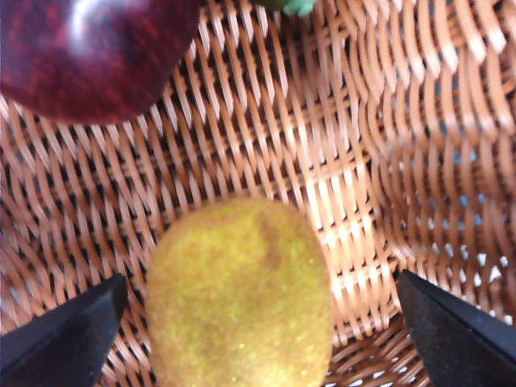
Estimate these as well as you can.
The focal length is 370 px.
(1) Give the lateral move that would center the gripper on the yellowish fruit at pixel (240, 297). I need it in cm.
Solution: 0.7 cm left or so.
